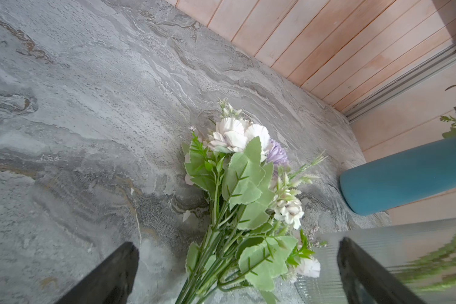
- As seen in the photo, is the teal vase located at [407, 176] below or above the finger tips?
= above
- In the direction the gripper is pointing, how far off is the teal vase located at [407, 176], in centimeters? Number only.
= 24.0
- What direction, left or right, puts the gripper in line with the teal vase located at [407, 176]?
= right
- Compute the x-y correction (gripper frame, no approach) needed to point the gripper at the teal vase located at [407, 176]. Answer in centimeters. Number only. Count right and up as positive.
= (32.3, -14.7)
